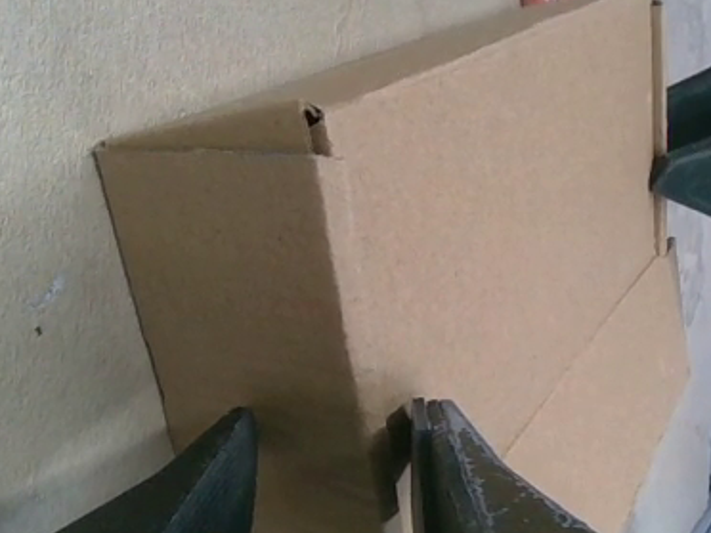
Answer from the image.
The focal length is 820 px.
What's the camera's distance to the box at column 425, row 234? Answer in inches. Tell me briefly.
5.8 in, roughly.

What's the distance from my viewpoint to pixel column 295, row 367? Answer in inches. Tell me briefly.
About 5.4 in.

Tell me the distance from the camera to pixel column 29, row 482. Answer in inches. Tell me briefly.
About 5.6 in.

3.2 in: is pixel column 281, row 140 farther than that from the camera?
yes

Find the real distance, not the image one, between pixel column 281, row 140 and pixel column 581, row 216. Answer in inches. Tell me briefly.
roughly 4.5 in

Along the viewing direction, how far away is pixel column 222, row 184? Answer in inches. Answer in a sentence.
Its depth is about 5.1 in.

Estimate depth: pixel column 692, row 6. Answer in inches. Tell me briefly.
Looks like 19.2 in.

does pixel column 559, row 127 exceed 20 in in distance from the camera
no

